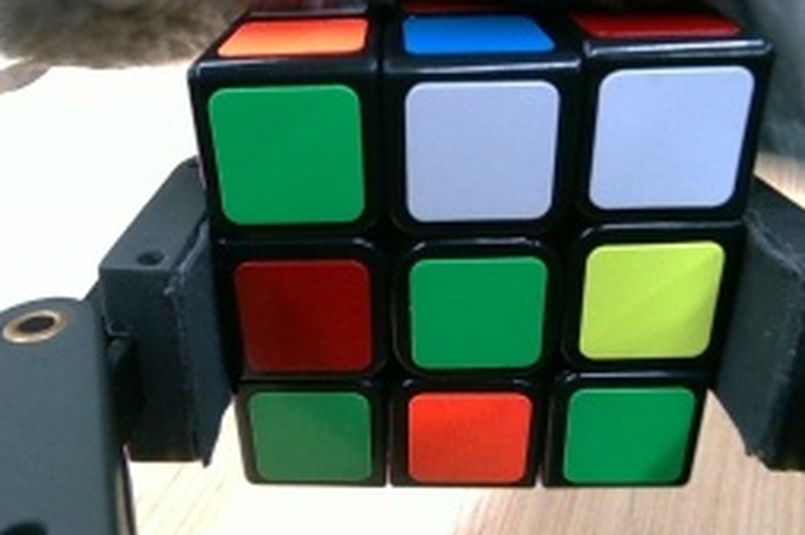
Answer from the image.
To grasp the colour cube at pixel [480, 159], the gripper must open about 6.2 centimetres.
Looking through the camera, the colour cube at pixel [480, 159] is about 7.6 centimetres away.
